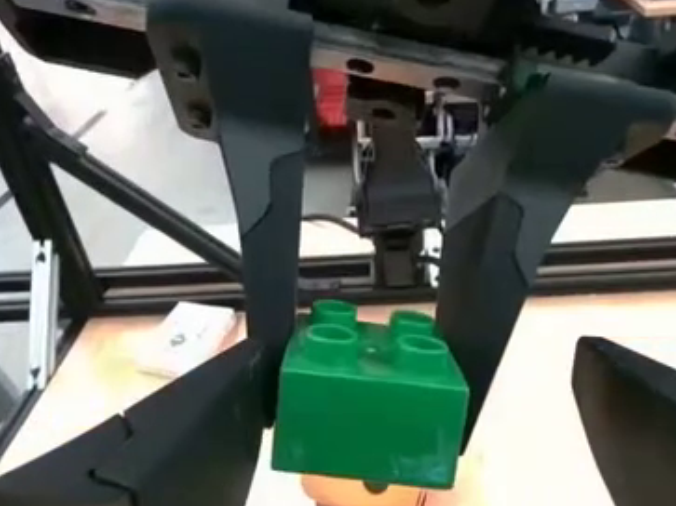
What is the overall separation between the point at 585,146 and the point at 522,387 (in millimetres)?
455

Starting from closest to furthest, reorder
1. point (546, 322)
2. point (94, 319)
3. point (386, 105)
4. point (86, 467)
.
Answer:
point (86, 467) < point (386, 105) < point (546, 322) < point (94, 319)

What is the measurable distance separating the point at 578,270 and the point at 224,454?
2.044 ft

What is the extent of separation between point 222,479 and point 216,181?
2905mm

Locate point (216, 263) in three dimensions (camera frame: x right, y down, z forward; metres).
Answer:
(-0.128, 0.011, 0.645)

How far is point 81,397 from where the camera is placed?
0.595 meters

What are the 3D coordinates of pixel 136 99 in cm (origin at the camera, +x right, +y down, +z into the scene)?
(-127.2, -97.3, 386.8)

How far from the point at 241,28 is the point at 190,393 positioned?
0.218 feet

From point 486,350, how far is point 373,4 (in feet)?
0.248

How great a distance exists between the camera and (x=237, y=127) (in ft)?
0.386

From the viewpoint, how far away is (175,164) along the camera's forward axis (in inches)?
123.30

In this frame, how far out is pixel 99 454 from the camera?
0.210ft

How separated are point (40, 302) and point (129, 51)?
55.0 cm

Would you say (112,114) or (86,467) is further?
(112,114)

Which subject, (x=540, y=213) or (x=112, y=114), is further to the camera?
(x=112, y=114)

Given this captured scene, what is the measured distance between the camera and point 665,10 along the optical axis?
183.0 cm

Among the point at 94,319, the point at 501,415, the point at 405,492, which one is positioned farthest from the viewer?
the point at 94,319

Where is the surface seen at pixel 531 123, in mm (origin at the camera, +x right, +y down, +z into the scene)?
(38, -26, 118)

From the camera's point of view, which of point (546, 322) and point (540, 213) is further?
point (546, 322)

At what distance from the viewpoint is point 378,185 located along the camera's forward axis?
56.7cm

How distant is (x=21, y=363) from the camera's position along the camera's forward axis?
2.322 ft

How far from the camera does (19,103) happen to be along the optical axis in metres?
0.561

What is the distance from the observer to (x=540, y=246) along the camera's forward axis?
121 millimetres
